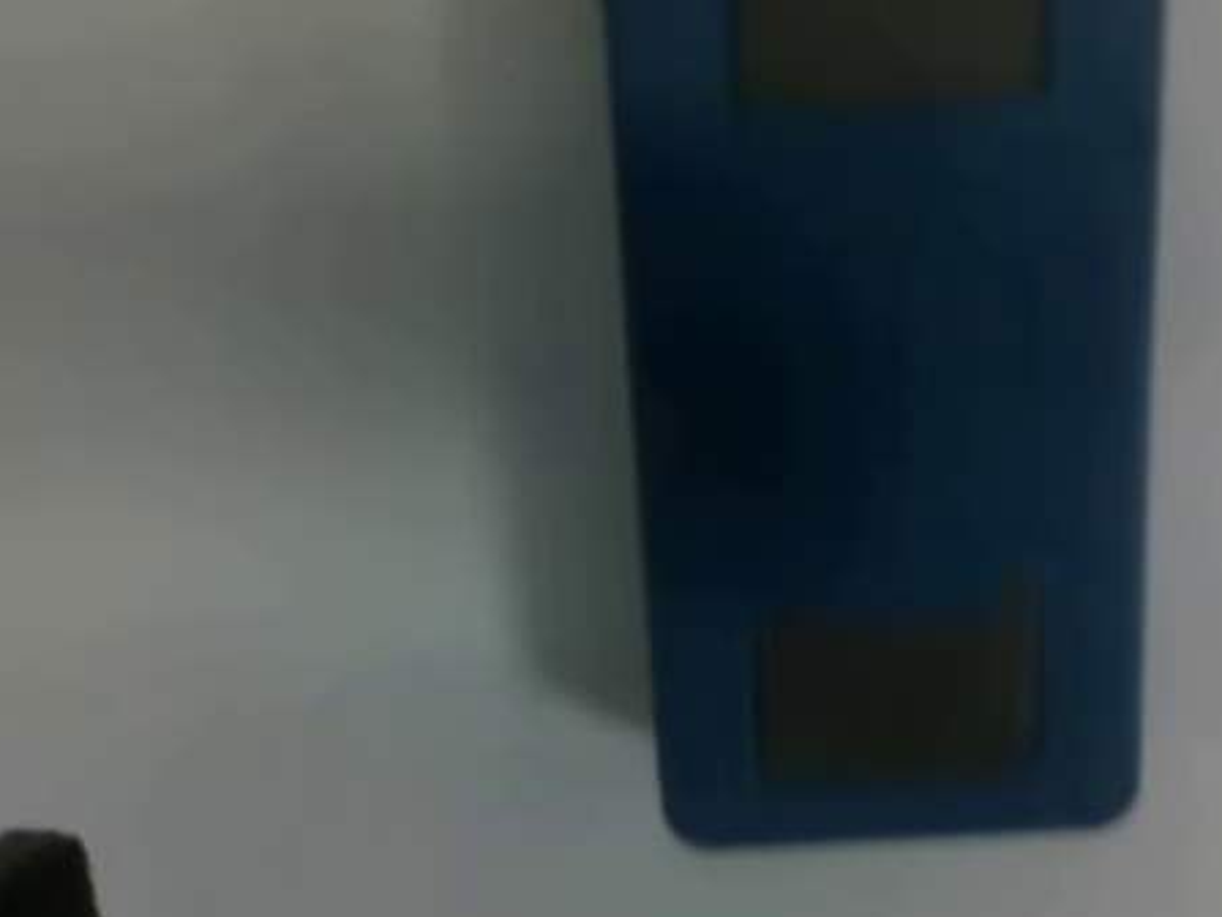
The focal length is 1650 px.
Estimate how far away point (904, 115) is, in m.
0.152
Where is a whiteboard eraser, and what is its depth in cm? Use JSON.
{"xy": [887, 369], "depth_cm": 15.9}
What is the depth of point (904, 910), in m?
0.206
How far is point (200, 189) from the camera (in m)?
0.174
